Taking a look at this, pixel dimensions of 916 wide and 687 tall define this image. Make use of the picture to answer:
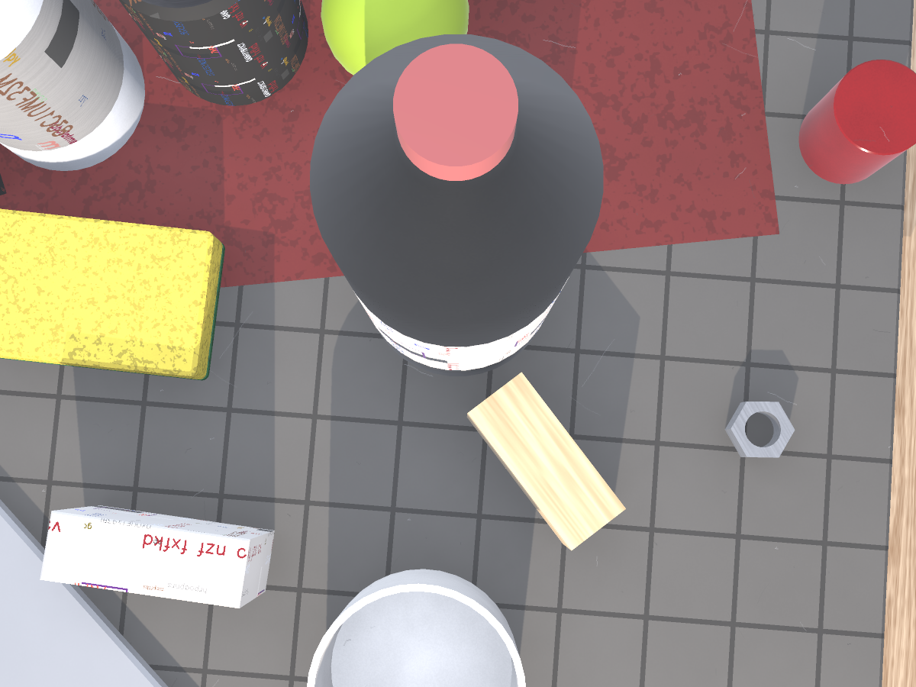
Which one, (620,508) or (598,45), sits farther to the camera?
(598,45)

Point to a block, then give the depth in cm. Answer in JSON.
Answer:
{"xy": [545, 462], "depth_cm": 56.5}

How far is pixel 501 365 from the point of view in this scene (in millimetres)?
616

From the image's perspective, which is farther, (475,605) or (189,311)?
(189,311)

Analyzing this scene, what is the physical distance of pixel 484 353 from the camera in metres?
0.499

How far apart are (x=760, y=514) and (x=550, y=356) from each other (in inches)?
4.83

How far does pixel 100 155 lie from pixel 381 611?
25.2 cm

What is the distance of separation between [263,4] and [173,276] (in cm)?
13.3

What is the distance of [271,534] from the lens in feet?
1.967

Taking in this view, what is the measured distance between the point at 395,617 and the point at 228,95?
254mm

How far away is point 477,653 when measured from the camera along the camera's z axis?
60.0 cm

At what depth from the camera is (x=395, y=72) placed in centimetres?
36.3

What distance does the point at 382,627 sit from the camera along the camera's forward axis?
60.1cm

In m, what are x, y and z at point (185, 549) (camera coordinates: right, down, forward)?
(-0.113, 0.085, 0.537)

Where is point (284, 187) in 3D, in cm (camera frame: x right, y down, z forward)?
(-8.3, -7.5, 62.5)

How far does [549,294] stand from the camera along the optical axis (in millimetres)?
399

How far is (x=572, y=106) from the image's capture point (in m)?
0.380

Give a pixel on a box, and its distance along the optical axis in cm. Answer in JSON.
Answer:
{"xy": [157, 555], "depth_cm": 53.6}

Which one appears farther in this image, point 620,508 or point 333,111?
point 620,508
